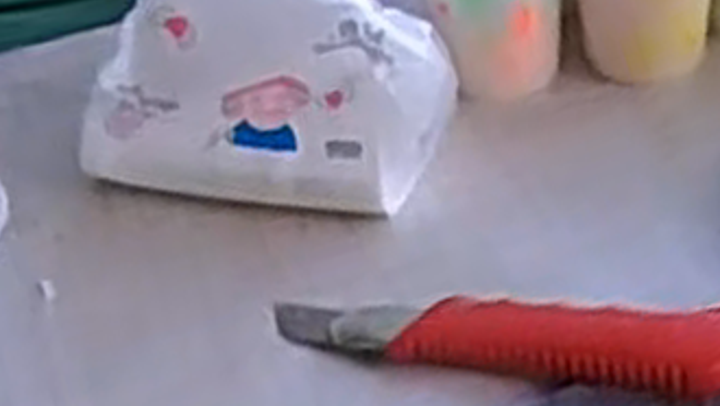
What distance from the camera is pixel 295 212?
2.115 ft

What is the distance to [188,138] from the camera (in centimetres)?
65.3

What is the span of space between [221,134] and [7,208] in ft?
0.28

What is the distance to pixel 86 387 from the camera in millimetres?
584

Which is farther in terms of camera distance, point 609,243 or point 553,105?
point 553,105

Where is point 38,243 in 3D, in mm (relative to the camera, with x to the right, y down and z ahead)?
(-117, 15, 649)

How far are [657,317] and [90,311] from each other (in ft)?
0.66

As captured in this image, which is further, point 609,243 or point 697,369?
point 609,243

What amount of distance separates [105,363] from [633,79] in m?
0.24

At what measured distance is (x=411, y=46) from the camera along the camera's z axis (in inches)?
24.52

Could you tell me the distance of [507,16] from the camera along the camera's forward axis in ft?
2.20

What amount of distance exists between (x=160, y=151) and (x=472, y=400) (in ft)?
0.58

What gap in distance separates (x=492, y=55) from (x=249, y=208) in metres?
0.11

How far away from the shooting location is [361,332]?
582 millimetres

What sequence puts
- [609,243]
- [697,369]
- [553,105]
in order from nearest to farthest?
[697,369] < [609,243] < [553,105]

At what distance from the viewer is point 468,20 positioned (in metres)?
0.67

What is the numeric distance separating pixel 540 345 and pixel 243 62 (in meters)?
0.17

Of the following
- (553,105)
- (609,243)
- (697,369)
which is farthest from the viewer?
(553,105)

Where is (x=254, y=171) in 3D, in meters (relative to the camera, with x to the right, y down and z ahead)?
(-0.039, -0.012, 0.648)

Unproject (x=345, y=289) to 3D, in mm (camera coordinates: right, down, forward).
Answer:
(-5, 30, 603)

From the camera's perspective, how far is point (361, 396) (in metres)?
0.56

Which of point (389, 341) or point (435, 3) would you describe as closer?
point (389, 341)

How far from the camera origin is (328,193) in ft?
2.09
